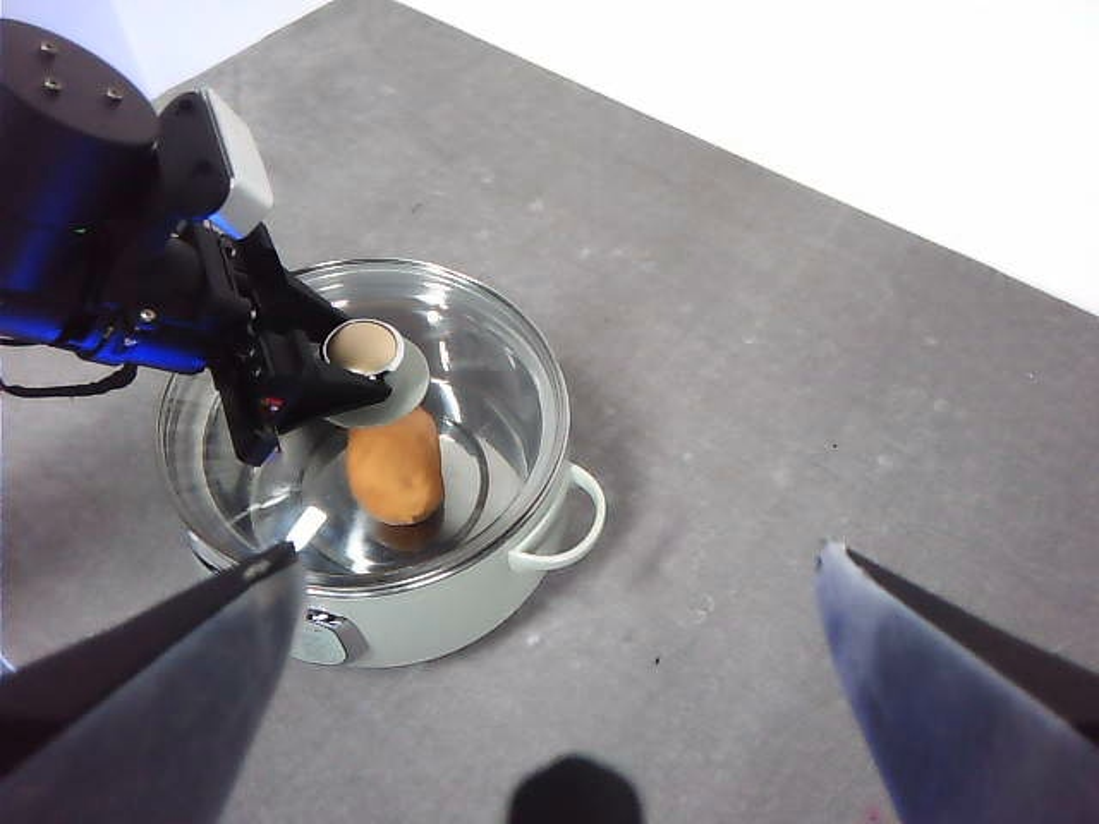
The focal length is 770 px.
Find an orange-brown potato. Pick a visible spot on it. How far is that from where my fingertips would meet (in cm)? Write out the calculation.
Where the fingertips would meet: at (562, 559), depth ~ 13.4 cm
Orange-brown potato: at (395, 462), depth ~ 49.0 cm
Forward = object depth - fingertip depth = 49.0 - 13.4 = 35.6 cm
Right of the fingertips ~ -10.6 cm
Down from the fingertips ~ 0.8 cm
Straight-line distance = sqrt(forward**2 + right**2 + down**2) = sqrt(35.6**2 + (-10.6)**2 + 0.8**2) = 37.2 cm
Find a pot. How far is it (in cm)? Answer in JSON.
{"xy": [399, 596], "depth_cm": 41.4}
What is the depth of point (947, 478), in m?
0.626
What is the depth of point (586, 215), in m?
0.785
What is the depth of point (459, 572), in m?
0.421
